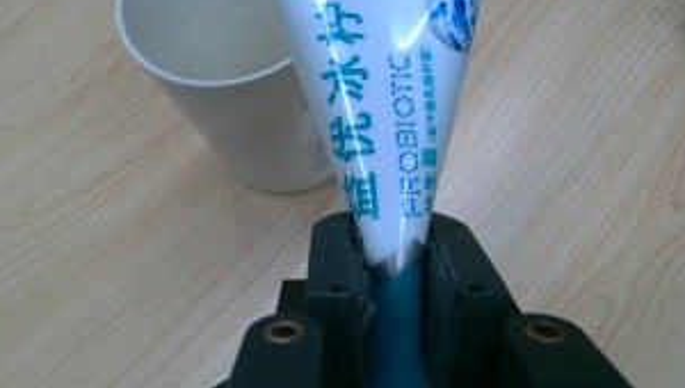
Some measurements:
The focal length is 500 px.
depth reading for the white toothpaste tube	8.9 cm
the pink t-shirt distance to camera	can't see any pink t-shirt
